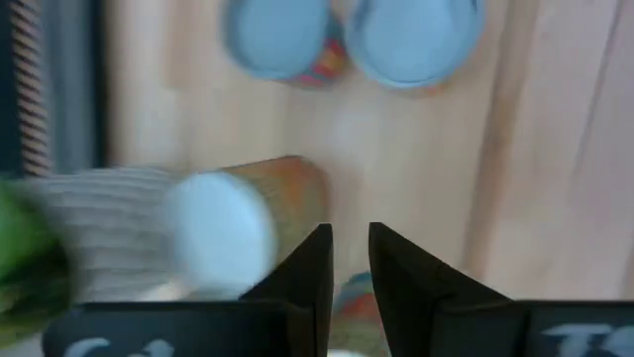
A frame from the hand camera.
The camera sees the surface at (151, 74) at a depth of 332 millimetres.
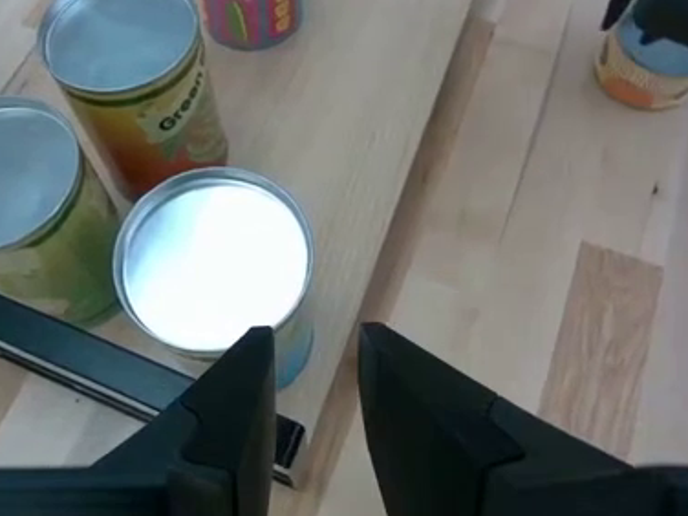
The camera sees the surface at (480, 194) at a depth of 379 millimetres.
